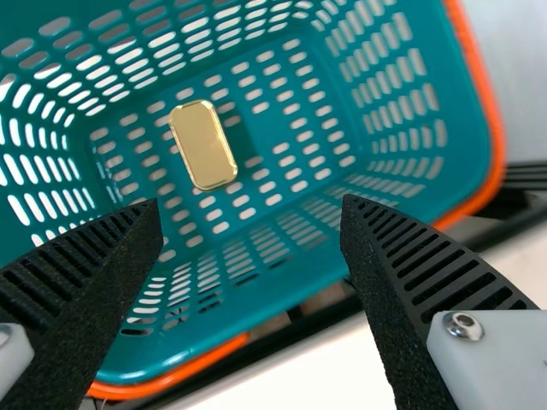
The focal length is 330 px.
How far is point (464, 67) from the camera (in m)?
0.260
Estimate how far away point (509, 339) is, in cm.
6.3
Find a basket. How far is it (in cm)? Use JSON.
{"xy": [291, 110], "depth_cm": 42.0}
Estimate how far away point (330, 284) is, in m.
0.222
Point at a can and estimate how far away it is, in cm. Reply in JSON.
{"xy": [203, 144], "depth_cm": 35.9}
